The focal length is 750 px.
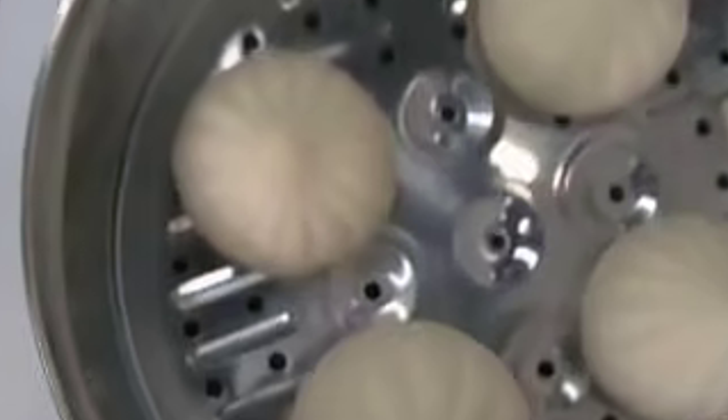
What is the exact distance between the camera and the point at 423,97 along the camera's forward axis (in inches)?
11.35

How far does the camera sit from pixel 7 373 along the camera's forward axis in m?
0.409

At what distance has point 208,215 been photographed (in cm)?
24.6

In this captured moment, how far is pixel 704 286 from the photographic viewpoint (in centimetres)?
24.4

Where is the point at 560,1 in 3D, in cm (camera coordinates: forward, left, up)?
(25.7, -6.5, 6.9)

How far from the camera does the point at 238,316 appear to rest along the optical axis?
10.74 inches

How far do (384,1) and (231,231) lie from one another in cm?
11.1

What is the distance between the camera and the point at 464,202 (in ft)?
0.924

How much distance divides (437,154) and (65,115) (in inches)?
5.12

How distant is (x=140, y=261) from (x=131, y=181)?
2.8 centimetres

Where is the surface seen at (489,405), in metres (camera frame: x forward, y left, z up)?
(0.230, -0.039, -0.061)

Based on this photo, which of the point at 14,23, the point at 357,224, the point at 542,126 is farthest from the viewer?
the point at 14,23

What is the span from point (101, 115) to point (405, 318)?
0.123 meters

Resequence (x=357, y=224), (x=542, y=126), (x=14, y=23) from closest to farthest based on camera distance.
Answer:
(x=357, y=224), (x=542, y=126), (x=14, y=23)

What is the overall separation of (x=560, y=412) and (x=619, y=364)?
0.101ft

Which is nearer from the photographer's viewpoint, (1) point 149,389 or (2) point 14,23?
(1) point 149,389

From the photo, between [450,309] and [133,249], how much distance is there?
0.379 ft

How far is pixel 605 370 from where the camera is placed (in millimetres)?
259

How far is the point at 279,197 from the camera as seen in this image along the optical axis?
239mm

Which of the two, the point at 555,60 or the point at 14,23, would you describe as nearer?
the point at 555,60

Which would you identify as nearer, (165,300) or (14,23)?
(165,300)

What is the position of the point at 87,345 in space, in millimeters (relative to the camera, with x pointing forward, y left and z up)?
(219, 81, -40)

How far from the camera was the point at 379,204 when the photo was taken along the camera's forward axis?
0.837 ft
